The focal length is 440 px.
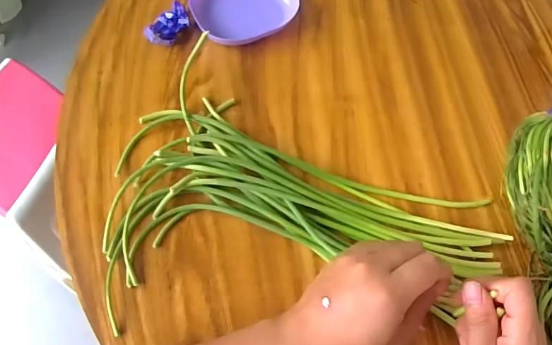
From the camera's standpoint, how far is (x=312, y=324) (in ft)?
0.95

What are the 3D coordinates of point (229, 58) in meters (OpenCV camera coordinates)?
(-0.061, -0.128, 0.498)

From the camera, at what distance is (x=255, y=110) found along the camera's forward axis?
46.9cm

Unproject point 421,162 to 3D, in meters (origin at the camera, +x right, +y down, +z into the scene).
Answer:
(0.155, -0.011, 0.446)

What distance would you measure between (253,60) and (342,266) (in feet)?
0.95

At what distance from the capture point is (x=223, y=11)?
0.52m

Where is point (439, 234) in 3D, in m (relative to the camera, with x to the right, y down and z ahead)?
(0.156, 0.061, 0.396)

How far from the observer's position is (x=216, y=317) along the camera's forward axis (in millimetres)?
375

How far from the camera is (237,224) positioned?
412 millimetres

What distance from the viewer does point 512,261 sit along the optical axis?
0.40 m

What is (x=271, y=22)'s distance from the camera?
50.9 cm

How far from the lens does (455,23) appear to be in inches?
21.79

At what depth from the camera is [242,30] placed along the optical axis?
502mm
